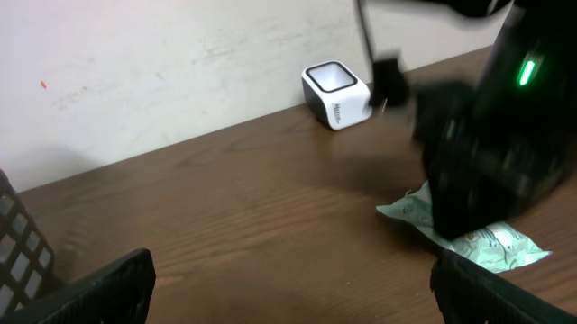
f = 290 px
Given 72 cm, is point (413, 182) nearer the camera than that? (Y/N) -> Y.
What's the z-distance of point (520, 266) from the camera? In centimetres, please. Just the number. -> 24.7
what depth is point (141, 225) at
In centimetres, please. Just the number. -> 37.9
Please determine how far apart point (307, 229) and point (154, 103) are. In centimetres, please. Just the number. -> 37.9
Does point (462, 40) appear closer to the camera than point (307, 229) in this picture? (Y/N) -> N.
